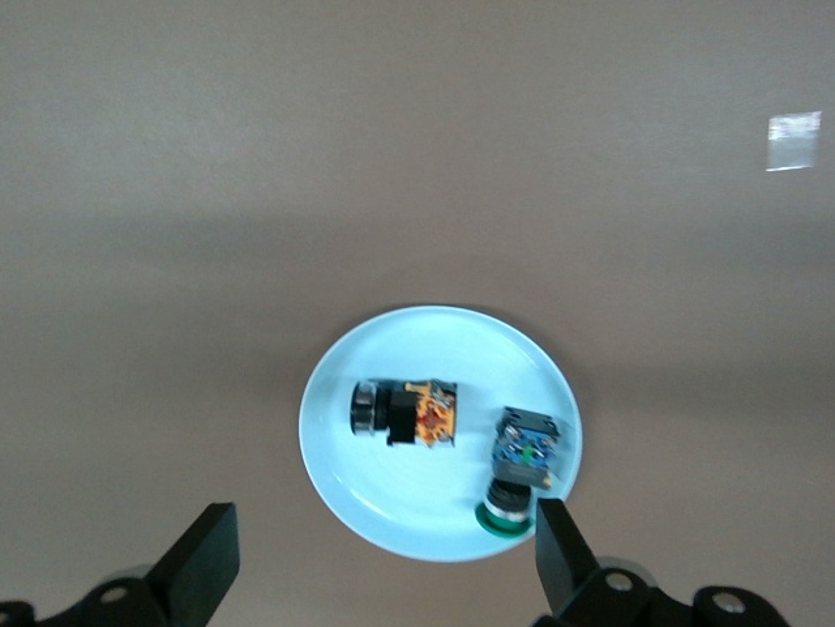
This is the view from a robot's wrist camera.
Say whether the light blue plate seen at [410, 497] is less than 20 inches from the pincer tips. Answer yes or no.
Answer: yes
